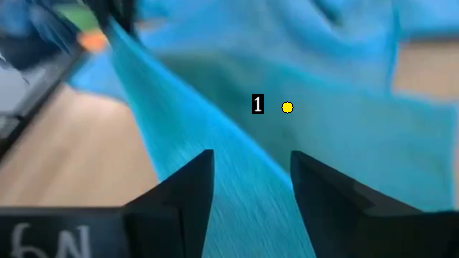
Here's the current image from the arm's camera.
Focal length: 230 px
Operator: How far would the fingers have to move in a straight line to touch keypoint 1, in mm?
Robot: 132 mm from the fingertips.
